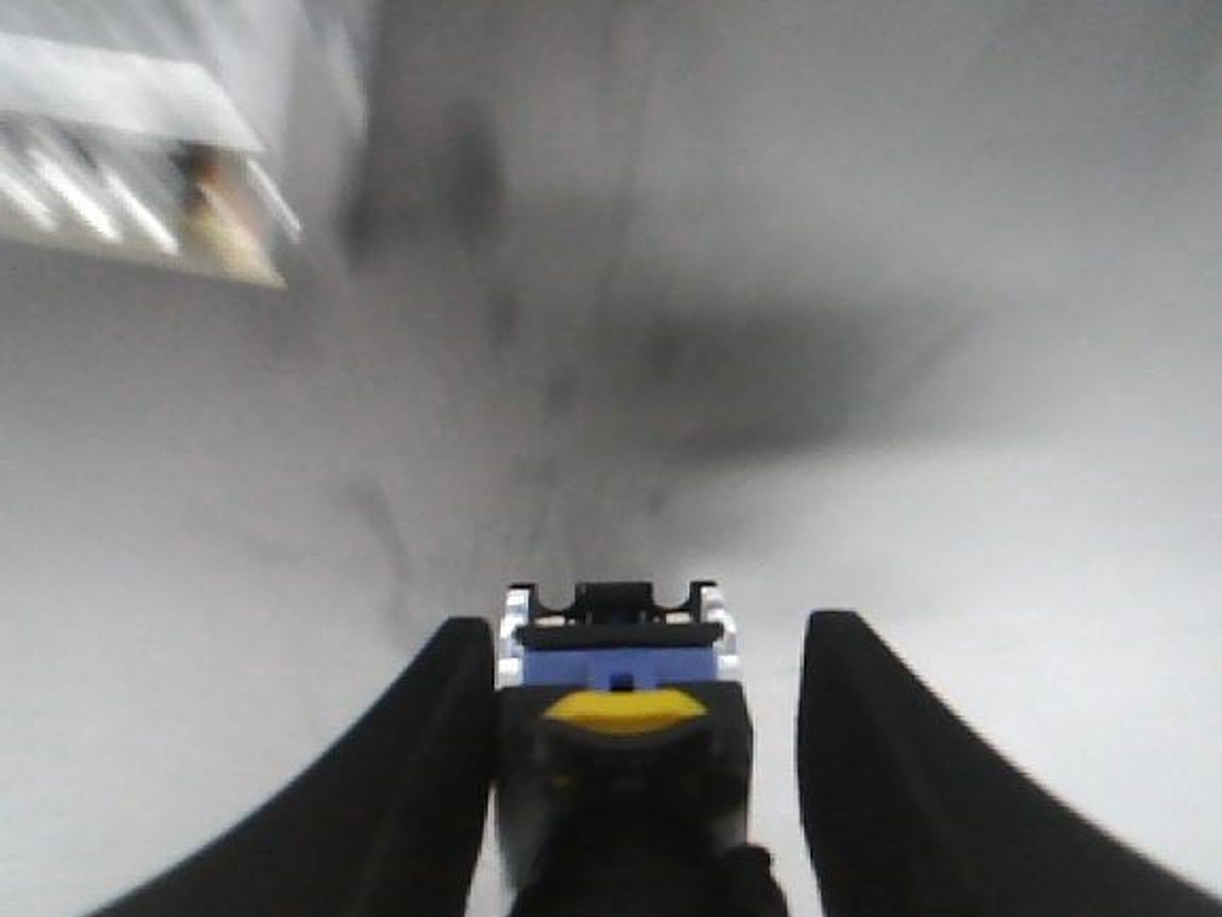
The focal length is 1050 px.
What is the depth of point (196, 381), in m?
0.187
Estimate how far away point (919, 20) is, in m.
0.185
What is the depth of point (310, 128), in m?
0.180
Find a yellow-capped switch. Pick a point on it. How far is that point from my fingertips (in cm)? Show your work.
Where the fingertips would meet: at (655, 689), depth ≈ 12.0 cm
Yellow-capped switch: at (624, 714), depth ≈ 10.3 cm
Ahead = object depth − fingertip depth = 10.3 − 12.0 = -1.7 cm
Right of the fingertips ≈ -0.3 cm
Down from the fingertips ≈ -0.2 cm
Distance = √(ahead² + right² + down²) = √((-1.7)² + (-0.3)² + (-0.2)²) = 1.7 cm
